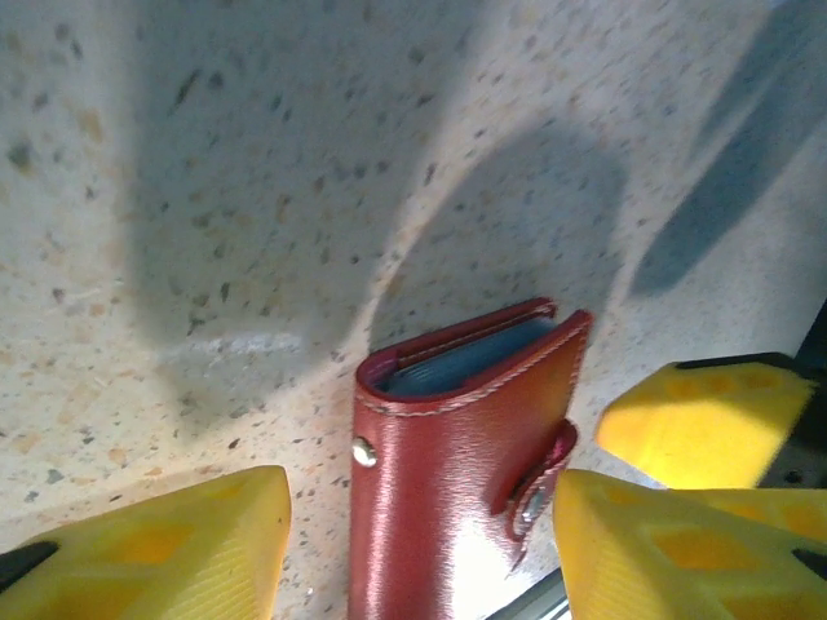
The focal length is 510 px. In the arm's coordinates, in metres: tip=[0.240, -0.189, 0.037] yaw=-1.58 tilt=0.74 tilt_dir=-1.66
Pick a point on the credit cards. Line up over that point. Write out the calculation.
Credit cards: at (452, 368)
Going straight down, the gripper lands at: (373, 451)
Gap right in the image ≈ 0.026 m
Gap up in the image ≈ 0.006 m
Image right, in the arm's axes = (cos(yaw), sin(yaw)) = (cos(-1.58), sin(-1.58)) = (-0.009, -1.000)
Image up, in the arm's axes = (-sin(yaw), cos(yaw)) = (1.000, -0.009)
Move = gap right × image right + gap up × image up = 0.026 × (-0.009, -1.000) + 0.006 × (1.000, -0.009) = (0.006, -0.026) m
New position = tip + move = (0.240, -0.189) + (0.006, -0.026) = (0.246, -0.215) m
Length of the move = √(0.006² + (-0.026)²) = 0.027 m
Lined up already (within 0.02 m)? 0.027 ≥ 0.02, so no
